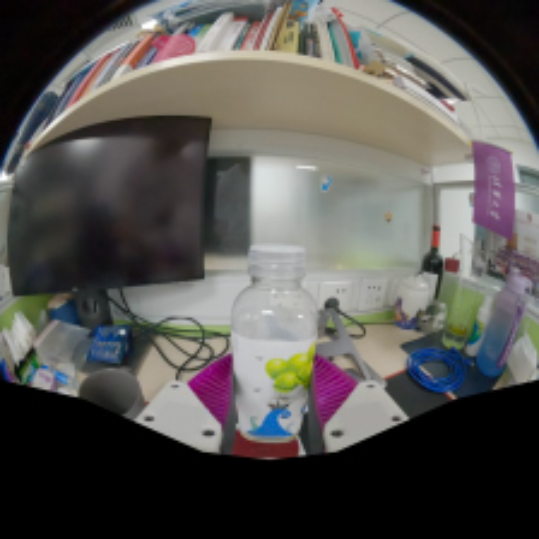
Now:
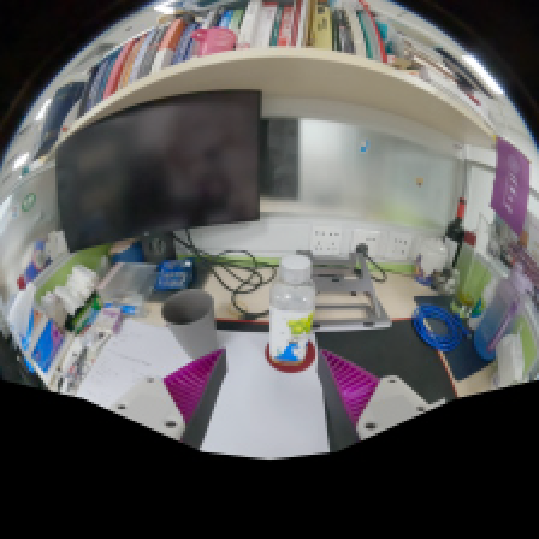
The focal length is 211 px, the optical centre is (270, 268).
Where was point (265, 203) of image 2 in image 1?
[211, 259]
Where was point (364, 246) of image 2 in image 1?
[334, 300]
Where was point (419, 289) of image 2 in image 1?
[404, 336]
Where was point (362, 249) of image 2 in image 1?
[332, 303]
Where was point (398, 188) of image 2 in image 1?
[365, 229]
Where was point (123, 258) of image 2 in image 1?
[59, 316]
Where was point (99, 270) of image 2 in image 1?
[38, 324]
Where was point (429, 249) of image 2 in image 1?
[409, 288]
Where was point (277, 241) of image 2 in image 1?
[229, 305]
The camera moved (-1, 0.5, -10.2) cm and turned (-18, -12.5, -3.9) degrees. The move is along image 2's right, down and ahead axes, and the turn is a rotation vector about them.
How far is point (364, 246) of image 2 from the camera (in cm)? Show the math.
Same point in image 1: (334, 300)
Lens distortion: too large to triangulate
Depth: about 52.4 cm
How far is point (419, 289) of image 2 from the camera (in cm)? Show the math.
Same point in image 1: (404, 336)
Lens distortion: too large to triangulate
Depth: about 48.8 cm
